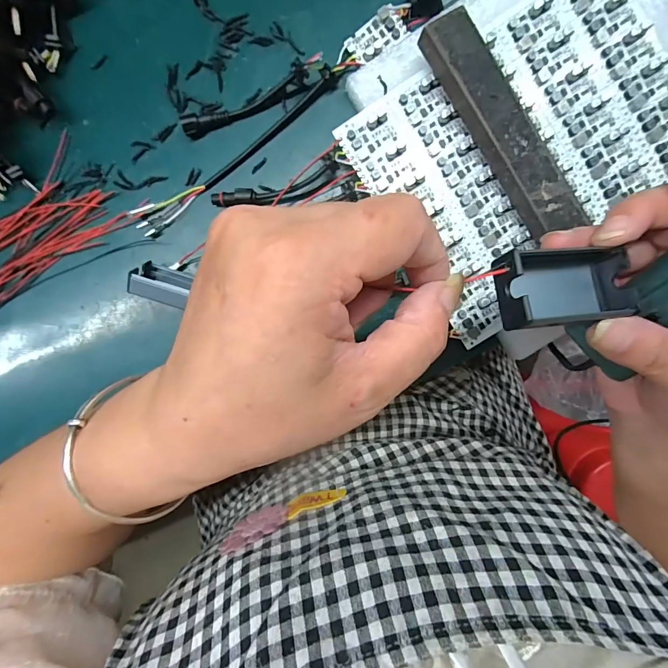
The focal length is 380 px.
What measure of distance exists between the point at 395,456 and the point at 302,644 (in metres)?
0.13

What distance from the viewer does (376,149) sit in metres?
0.25

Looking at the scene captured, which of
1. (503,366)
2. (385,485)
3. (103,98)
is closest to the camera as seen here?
(385,485)

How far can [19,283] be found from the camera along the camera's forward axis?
0.934 feet

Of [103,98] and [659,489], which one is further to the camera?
[103,98]

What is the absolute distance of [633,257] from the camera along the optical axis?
0.18 meters

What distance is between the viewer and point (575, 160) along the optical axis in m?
0.25

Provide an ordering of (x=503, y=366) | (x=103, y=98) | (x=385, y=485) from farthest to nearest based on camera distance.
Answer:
(x=503, y=366), (x=103, y=98), (x=385, y=485)

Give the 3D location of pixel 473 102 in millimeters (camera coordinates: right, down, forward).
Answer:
(84, -139, 228)

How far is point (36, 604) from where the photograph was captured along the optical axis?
191mm

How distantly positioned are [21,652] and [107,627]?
0.132 feet

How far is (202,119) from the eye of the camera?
26.1 centimetres

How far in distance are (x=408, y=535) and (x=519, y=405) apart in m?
0.25

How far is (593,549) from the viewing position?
0.581 ft

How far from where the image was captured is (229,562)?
189mm

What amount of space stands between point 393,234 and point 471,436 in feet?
0.81

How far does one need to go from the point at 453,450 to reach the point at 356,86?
252mm

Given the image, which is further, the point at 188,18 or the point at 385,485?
the point at 188,18

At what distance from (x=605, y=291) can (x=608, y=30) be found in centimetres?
19.6

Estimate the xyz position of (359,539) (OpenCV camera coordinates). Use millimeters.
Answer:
(12, 96, 178)

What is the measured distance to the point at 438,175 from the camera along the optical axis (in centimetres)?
25.4

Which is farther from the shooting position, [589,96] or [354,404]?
[589,96]

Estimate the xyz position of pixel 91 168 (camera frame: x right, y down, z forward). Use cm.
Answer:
(-17.4, -11.9, 27.3)
